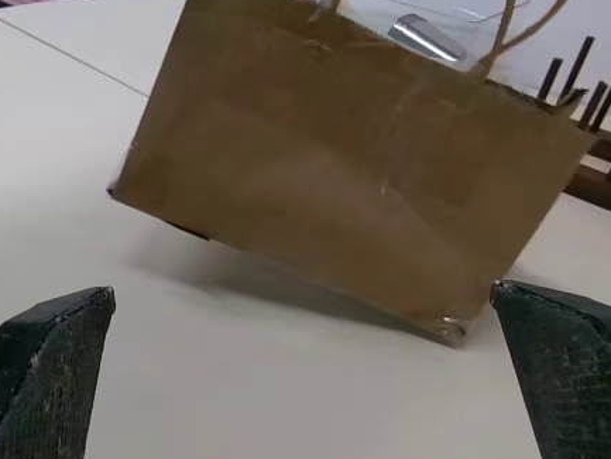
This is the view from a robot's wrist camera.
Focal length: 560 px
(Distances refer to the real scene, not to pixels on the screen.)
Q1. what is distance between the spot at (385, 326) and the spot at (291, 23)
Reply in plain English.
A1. Straight-line distance, the spot at (385, 326) to the spot at (291, 23): 16.6cm.

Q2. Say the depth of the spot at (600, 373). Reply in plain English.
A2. The spot at (600, 373) appears at a camera distance of 7.6cm.

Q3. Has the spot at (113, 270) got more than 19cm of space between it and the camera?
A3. Yes

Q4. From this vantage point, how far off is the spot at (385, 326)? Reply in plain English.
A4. The distance from the camera to the spot at (385, 326) is 31.0cm.

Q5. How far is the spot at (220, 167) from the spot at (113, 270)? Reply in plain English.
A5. A string stretched from the spot at (220, 167) to the spot at (113, 270) would measure 9.5cm.

